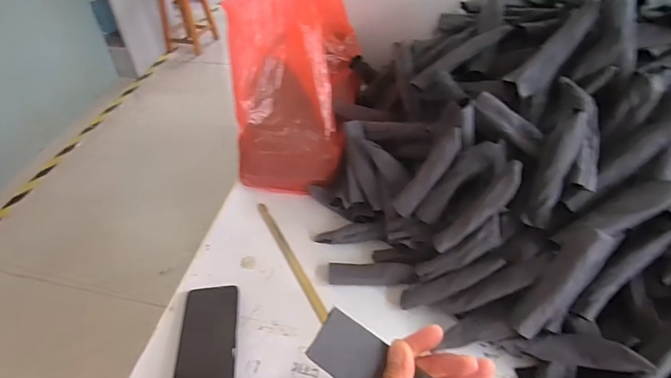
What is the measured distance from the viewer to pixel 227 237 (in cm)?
72.0

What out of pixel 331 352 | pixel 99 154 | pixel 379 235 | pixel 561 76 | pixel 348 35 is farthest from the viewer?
pixel 99 154

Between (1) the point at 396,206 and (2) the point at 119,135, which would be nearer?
(1) the point at 396,206

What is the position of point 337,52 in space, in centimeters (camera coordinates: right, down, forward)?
(0.2, -27.2, 82.9)

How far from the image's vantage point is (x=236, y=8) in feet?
2.128

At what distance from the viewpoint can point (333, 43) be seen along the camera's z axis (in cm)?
82.9

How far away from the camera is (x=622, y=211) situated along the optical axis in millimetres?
517

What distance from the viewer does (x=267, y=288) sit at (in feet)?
2.141

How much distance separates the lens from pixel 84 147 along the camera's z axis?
213.2 centimetres

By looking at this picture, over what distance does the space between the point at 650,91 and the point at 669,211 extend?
0.455 feet

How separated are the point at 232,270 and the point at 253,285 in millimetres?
44

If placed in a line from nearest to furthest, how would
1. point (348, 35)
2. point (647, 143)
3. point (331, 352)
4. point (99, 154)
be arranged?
point (331, 352) < point (647, 143) < point (348, 35) < point (99, 154)

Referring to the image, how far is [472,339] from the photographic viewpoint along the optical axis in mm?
572

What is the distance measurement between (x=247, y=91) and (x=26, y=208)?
1.679 meters

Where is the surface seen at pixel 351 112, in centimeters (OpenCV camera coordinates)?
(2.6, -13.8, 76.0)

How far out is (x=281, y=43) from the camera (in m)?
0.689

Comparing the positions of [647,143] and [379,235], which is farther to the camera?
[379,235]

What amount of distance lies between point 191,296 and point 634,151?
59.6 centimetres

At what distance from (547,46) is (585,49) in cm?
4.9

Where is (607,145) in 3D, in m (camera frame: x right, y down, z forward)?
(0.322, -0.054, 0.538)

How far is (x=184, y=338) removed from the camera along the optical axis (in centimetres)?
57.6

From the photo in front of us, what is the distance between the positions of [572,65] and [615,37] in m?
0.054

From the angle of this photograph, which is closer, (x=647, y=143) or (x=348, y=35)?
(x=647, y=143)
